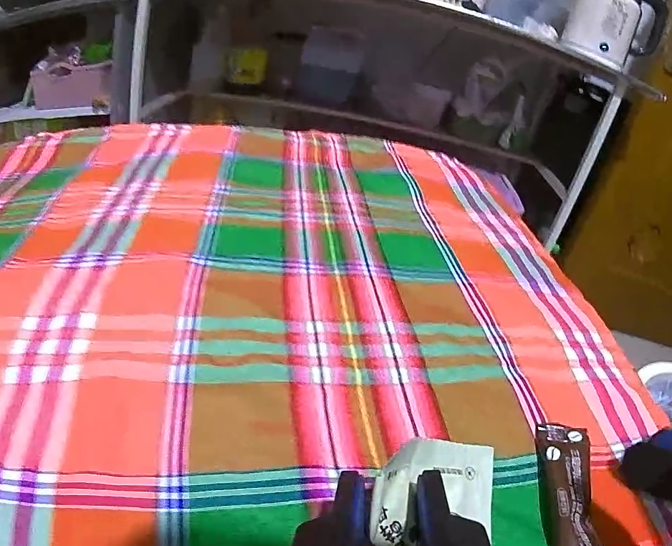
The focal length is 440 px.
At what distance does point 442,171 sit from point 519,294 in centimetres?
20.2

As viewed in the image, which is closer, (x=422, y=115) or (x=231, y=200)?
(x=231, y=200)

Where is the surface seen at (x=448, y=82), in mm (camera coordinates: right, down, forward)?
(290, -549, 1133)

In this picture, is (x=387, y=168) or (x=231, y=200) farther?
(x=387, y=168)

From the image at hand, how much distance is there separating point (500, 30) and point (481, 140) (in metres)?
0.409

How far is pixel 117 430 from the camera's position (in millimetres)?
149

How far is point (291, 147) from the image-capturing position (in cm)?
41.9

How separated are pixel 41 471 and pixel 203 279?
0.131 metres

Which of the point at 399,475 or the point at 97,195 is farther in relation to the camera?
the point at 97,195

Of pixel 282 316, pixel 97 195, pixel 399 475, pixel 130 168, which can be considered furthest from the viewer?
pixel 130 168

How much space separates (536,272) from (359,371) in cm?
18.6

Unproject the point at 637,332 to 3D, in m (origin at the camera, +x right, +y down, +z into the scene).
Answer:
(0.991, 0.154, 1.205)

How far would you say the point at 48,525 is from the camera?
0.111m

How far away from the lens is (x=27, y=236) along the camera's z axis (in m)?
0.248

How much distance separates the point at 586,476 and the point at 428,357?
0.314ft

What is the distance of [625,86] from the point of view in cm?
72.6

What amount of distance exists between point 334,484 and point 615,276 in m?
1.260

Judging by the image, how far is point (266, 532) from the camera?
128mm

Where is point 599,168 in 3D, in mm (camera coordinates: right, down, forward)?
(678, -316, 1005)

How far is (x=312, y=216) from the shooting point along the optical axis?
31.7 cm

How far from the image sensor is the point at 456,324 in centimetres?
23.5

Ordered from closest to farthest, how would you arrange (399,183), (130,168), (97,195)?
(97,195), (130,168), (399,183)

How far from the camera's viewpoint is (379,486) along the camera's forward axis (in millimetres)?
113
